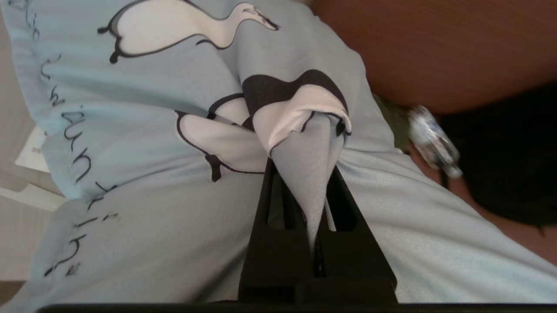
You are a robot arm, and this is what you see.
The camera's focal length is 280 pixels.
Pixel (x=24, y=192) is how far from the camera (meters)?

Pixel (x=24, y=192) sits about 0.411 metres away.

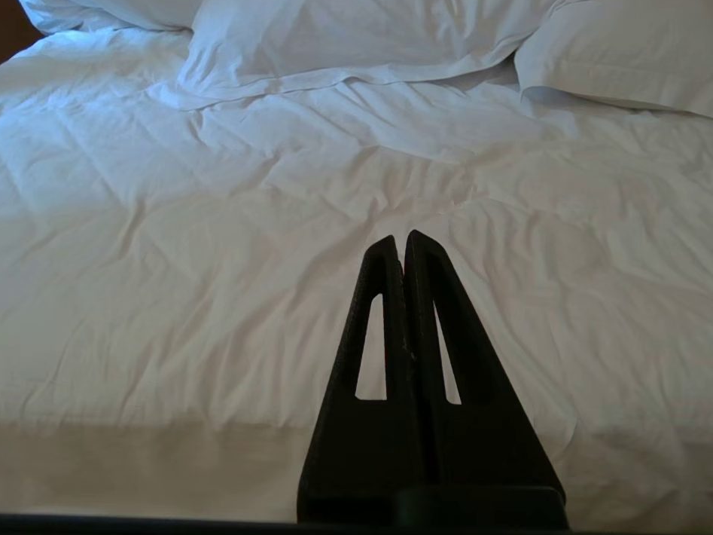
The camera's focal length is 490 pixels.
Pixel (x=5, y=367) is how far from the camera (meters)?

Pixel (x=5, y=367) sits about 0.496 metres away.

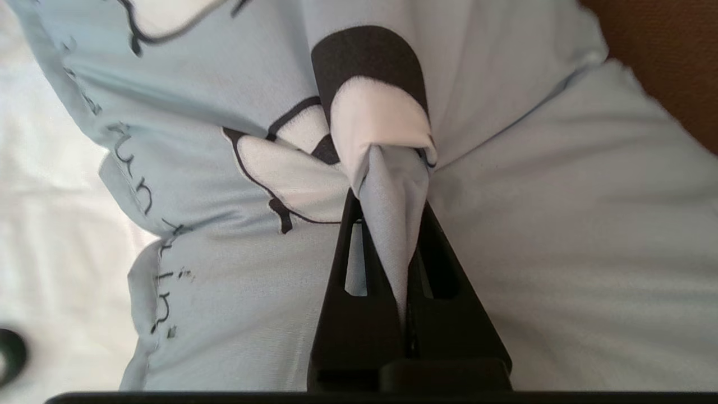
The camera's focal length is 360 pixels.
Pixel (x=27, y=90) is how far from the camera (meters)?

Pixel (x=27, y=90) sits about 0.408 metres away.

